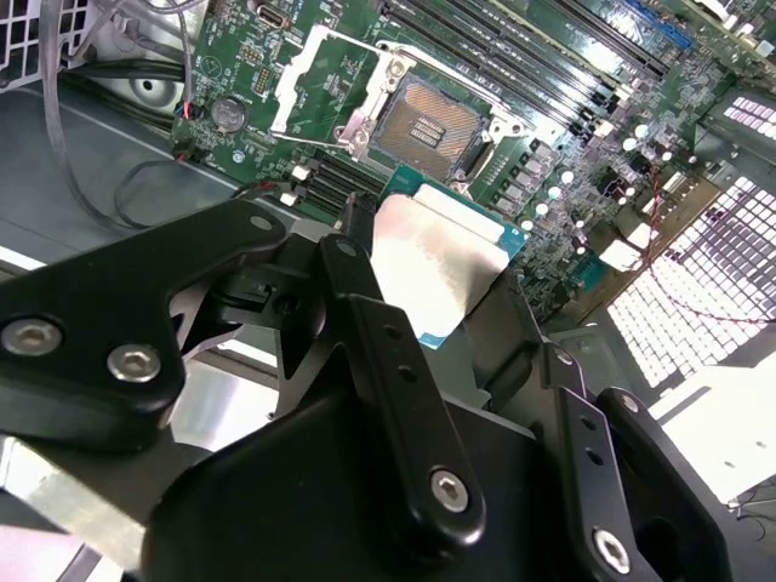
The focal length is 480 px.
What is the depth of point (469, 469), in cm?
6.8
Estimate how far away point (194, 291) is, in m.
0.086
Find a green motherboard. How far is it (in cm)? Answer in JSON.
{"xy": [546, 109], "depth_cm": 29.0}
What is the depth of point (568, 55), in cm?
27.2
